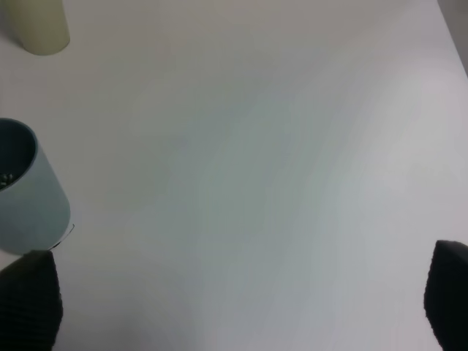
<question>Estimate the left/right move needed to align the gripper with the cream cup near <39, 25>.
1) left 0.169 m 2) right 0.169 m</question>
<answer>1</answer>
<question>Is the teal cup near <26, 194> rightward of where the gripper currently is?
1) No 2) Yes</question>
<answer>1</answer>
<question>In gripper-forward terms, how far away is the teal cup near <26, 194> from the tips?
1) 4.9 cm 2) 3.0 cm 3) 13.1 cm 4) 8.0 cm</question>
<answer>3</answer>
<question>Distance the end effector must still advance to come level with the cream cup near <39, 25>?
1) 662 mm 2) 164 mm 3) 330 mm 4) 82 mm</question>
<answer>3</answer>
